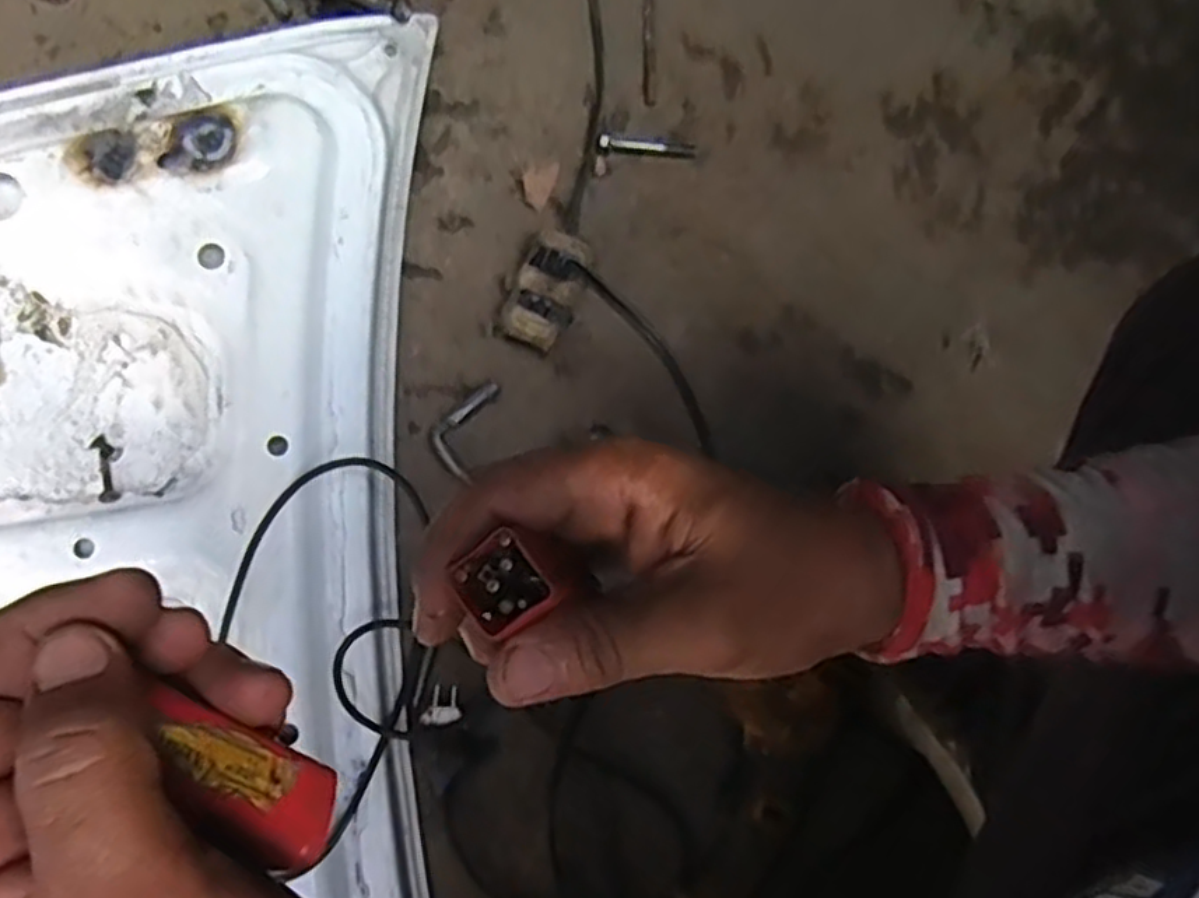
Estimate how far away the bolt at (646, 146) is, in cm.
68.8
